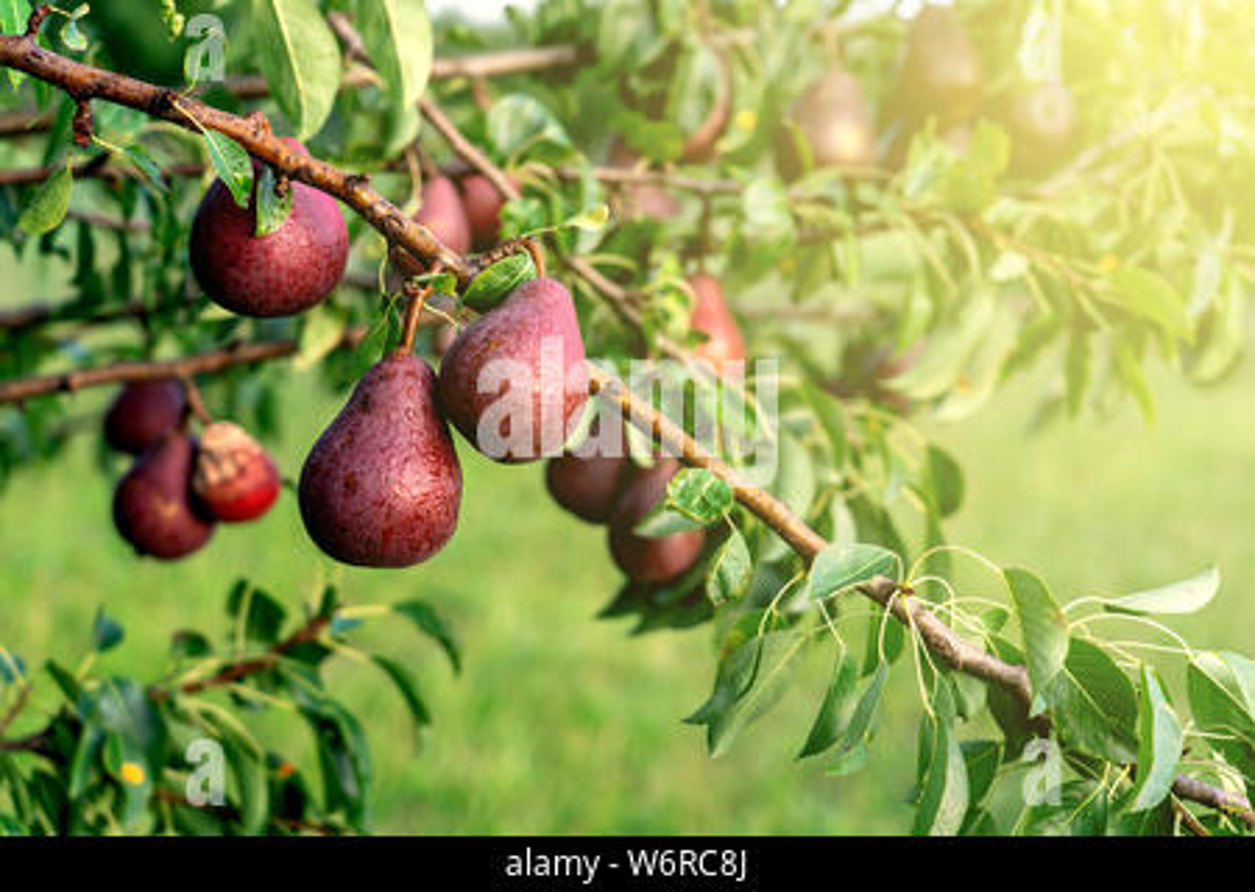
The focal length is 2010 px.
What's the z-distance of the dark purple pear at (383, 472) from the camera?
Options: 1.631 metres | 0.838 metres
0.838 metres
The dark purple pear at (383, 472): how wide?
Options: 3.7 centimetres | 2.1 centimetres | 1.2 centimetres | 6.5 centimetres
6.5 centimetres
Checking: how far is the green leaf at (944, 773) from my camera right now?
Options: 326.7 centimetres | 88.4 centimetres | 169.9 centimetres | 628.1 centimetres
88.4 centimetres
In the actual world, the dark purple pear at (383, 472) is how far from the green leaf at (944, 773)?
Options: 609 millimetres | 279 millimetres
279 millimetres
